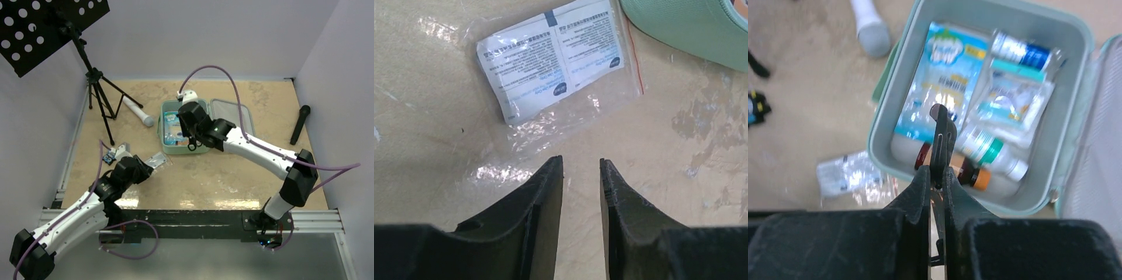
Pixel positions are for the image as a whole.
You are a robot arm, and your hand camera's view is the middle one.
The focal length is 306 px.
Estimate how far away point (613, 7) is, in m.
0.221
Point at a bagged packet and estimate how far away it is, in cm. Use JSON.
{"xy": [554, 52], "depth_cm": 18.7}
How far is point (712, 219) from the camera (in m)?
0.332
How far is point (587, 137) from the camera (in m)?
0.222
